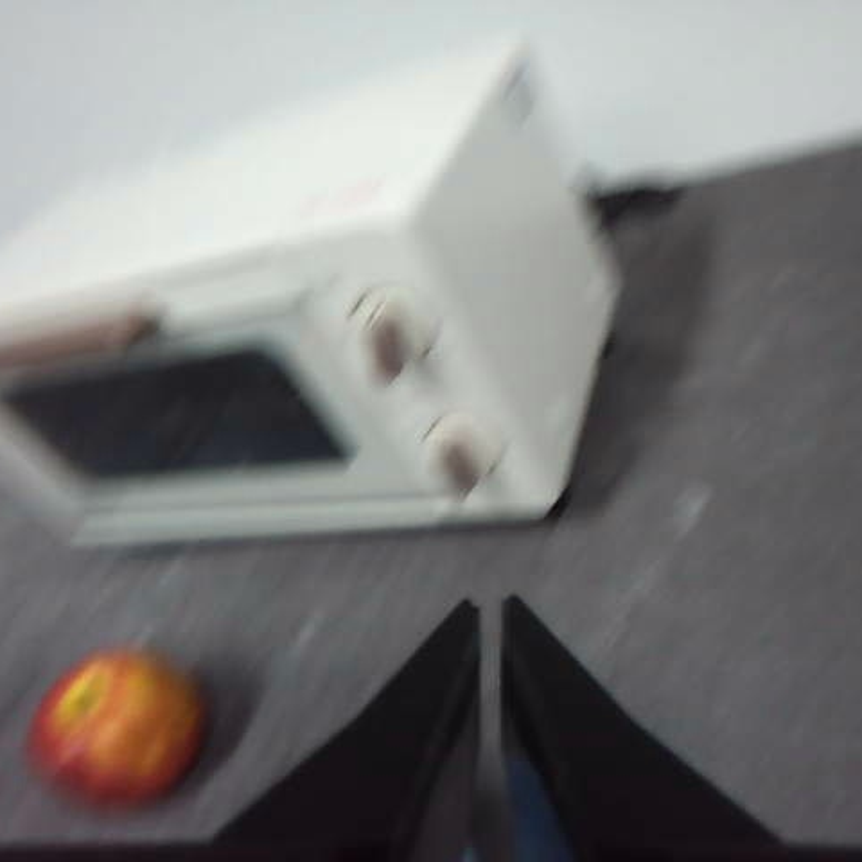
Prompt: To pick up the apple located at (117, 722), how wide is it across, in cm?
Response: 7.7 centimetres

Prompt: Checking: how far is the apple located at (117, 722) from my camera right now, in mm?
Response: Estimated at 369 millimetres.

